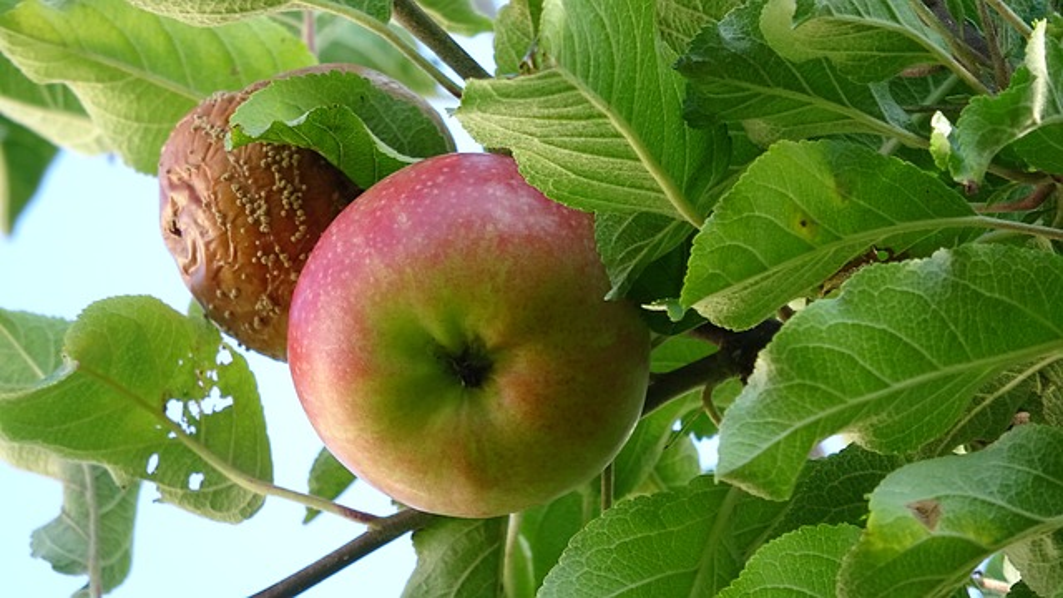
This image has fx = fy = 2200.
How far into the scene is the apple located at (464, 343), counting from the camera?
a) 25.4cm b) 46.1cm c) 14.0cm d) 7.7cm
=> b
How far off is the green leaf located at (814, 226) from whoever took this picture?
a) 27.1cm b) 42.0cm c) 65.1cm d) 17.5cm
=> b
How far is the apple located at (464, 343) away from the green leaf located at (814, 226)?
a) 1.5cm b) 2.7cm c) 8.3cm d) 4.7cm
=> c
In this picture, how far from the camera is the spot at (427, 386)?
a) 23.5cm b) 46.1cm c) 90.7cm d) 11.9cm
=> b
Where along the depth axis is the spot at (440, 339), counting from the camera?
a) 97.6cm b) 45.7cm c) 21.4cm d) 10.0cm
=> b
Report the point-to-point distance between the spot at (440, 339) and the spot at (623, 198).
a) 7.3cm b) 5.1cm c) 3.5cm d) 10.5cm
=> b
How much distance separates the camera from the spot at (623, 198)?
a) 21.9cm b) 43.8cm
=> b
